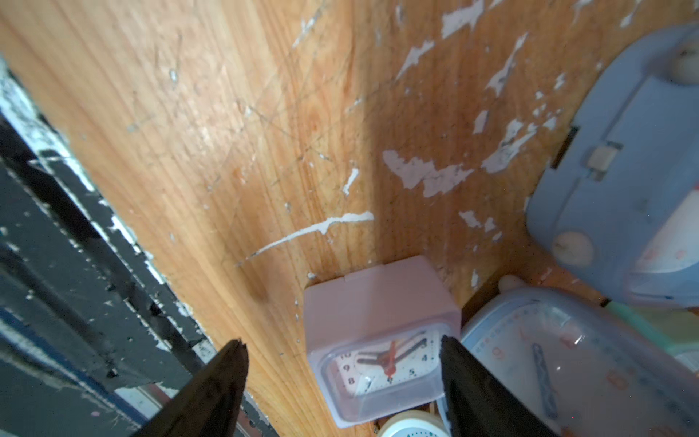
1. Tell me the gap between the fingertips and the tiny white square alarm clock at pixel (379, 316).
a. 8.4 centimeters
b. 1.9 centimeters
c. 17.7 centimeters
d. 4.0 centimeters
b. 1.9 centimeters
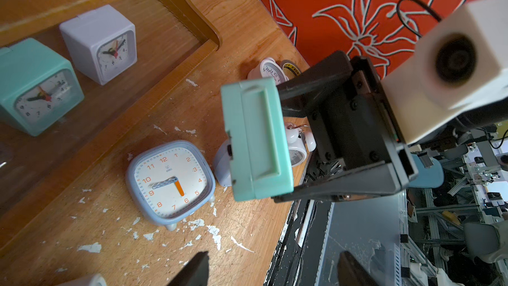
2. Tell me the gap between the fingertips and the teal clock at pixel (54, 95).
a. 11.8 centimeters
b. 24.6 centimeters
b. 24.6 centimeters
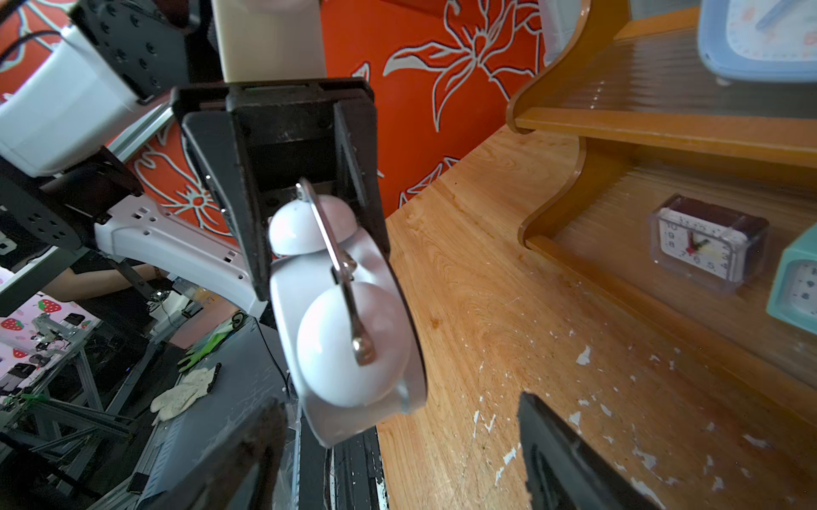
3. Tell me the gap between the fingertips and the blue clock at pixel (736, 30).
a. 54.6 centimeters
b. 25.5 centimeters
b. 25.5 centimeters
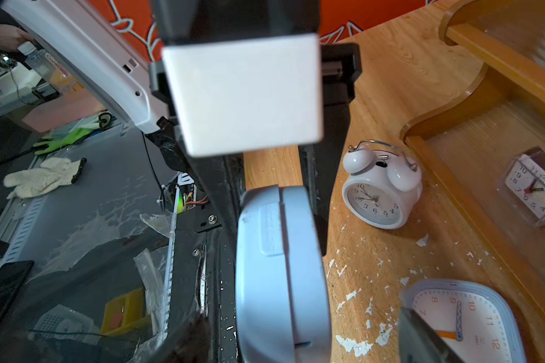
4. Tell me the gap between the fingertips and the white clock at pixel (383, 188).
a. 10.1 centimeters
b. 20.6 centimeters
b. 20.6 centimeters
